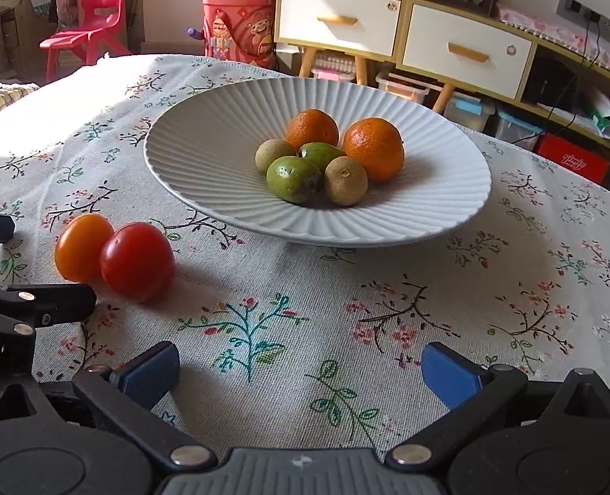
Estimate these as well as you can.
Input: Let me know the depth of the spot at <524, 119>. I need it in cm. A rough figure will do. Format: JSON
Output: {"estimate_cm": 102}
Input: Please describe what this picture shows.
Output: A robotic gripper is positioned before a table with a floral cloth, on which a white plate of small orange, green and pale brown fruits stands near one red and one orange round item, with furniture in the background.
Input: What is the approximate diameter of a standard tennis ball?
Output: A standard tennis ball is approximately 6.7 centimetres in diameter.
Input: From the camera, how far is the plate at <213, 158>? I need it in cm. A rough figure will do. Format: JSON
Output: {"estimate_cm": 23}
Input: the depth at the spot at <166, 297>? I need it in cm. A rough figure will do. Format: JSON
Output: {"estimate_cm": 17}
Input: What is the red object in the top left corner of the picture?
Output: A small red chair.
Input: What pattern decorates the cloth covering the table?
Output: The cloth is decorated with flowering branches and leafy sprigs on a pale background.
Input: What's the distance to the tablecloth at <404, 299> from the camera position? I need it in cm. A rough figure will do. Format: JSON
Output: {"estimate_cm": 19}
